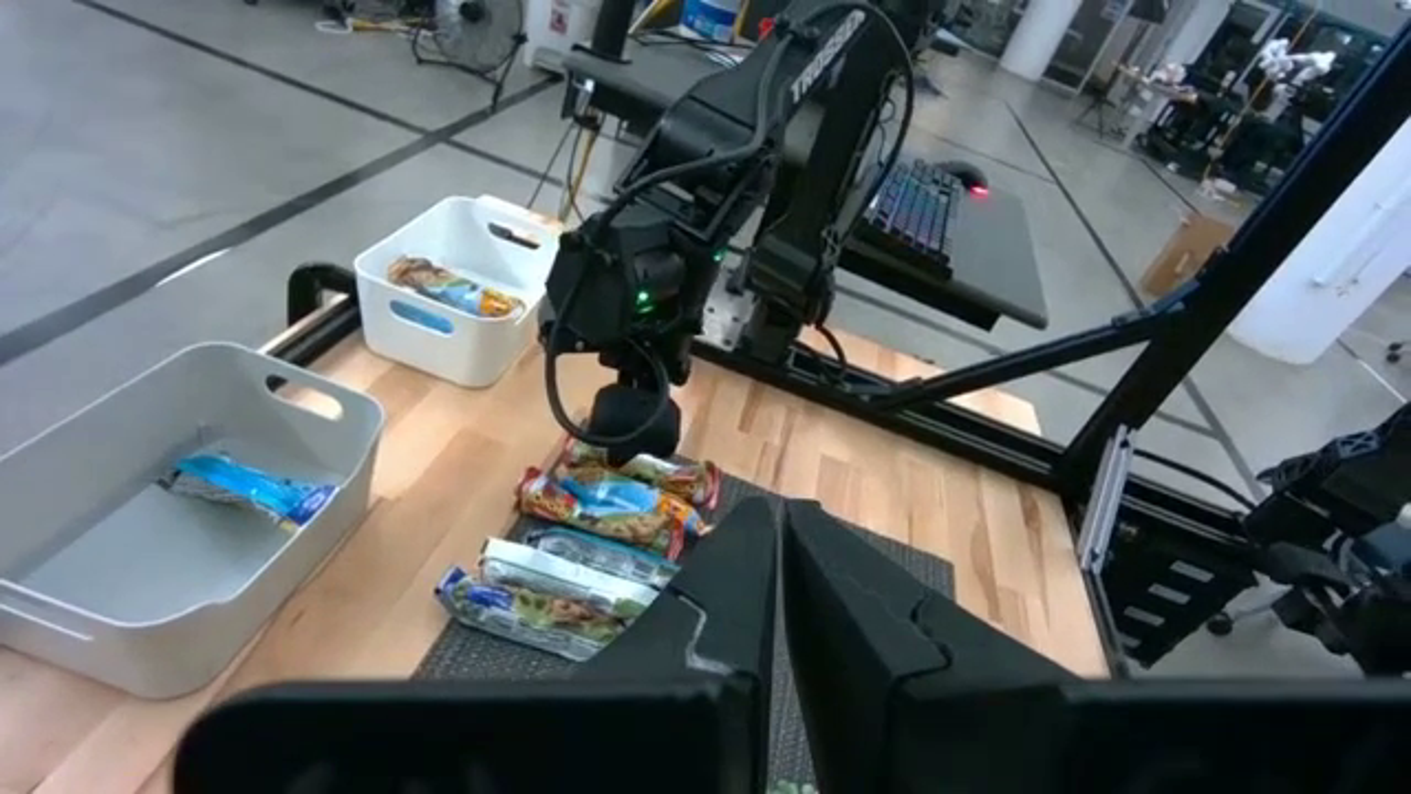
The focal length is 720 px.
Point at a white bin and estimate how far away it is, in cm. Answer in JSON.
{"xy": [148, 574], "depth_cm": 41.8}
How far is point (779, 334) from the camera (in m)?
0.756
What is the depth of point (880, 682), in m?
0.061
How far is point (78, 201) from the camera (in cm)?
201.1
